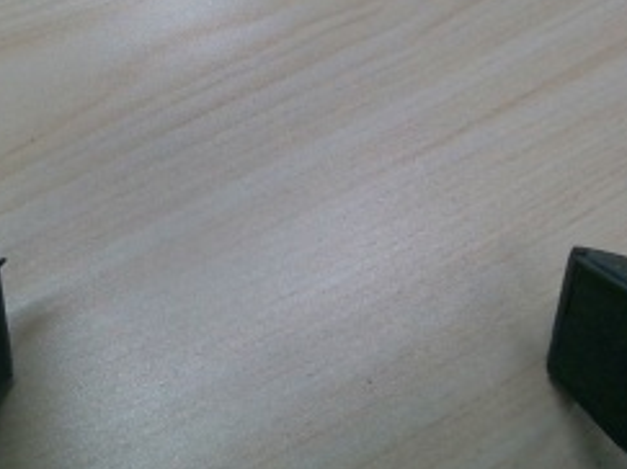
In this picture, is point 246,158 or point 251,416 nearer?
point 251,416

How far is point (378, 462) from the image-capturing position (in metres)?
0.10

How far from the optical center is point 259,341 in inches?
4.00

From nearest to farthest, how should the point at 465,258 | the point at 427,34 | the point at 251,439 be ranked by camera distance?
1. the point at 251,439
2. the point at 465,258
3. the point at 427,34

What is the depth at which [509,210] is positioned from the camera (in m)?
0.12

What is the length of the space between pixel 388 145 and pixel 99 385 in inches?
3.03

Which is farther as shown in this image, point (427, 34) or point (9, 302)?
point (427, 34)

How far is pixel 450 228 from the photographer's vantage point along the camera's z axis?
0.12 metres

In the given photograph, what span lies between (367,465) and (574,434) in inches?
1.42

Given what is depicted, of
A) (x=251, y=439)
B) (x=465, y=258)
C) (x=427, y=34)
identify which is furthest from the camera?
(x=427, y=34)

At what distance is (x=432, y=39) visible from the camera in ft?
0.46

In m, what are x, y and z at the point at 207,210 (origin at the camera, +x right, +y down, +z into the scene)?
(-0.022, -0.005, 0.112)

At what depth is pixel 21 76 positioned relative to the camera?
12.1cm

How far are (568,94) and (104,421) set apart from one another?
12.3 centimetres

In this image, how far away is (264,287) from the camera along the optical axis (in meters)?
0.11

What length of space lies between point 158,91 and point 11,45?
0.04 m

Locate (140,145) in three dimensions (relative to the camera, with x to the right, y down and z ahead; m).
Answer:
(-0.037, -0.019, 0.117)

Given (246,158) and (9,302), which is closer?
(9,302)

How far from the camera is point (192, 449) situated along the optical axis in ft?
0.30

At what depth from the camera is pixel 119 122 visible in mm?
119

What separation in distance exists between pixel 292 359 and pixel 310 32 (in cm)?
8.1

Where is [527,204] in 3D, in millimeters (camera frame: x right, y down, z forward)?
(43, -6, 123)

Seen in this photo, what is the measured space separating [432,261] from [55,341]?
0.239 ft
